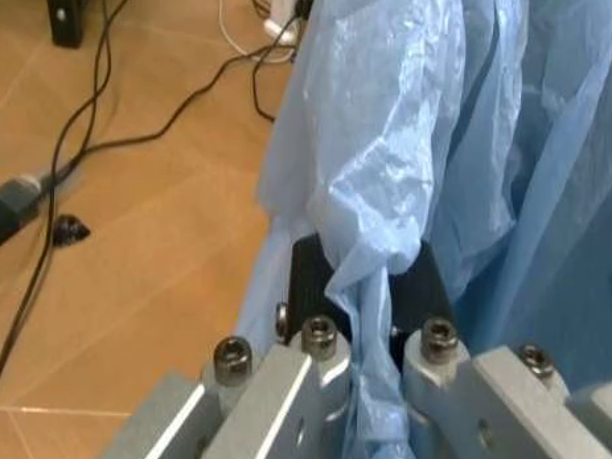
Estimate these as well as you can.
How far is the surface at (419, 113) from the surface at (192, 311)? Answer in inches. Tell me briefly. approx 23.3 inches
Could you check which is nearer to the camera, the surface at (545, 64) or the surface at (134, 398)? Tell me briefly. Looks like the surface at (545, 64).
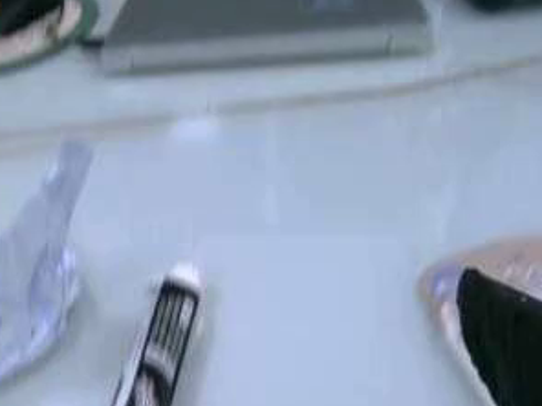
How far is the surface at (132, 315) from the surface at (284, 262)? Answer in inches. Tell me briefly. approx 3.9 inches
Could you check which is nearer to the camera, the surface at (284, 262) or the surface at (237, 390)? Tell me briefly. Looks like the surface at (237, 390).
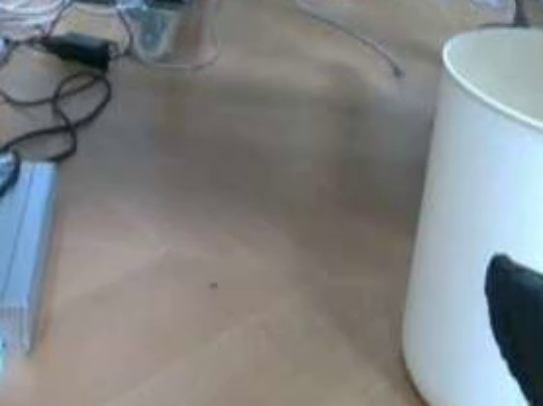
How far is the surface at (97, 401) from the surface at (240, 4)? Answer in inches. Tell me briefly. approx 45.4 inches
Could you check which is nearer to the camera, the surface at (100, 173) or the surface at (253, 373)? Tell me briefly. Looks like the surface at (253, 373).
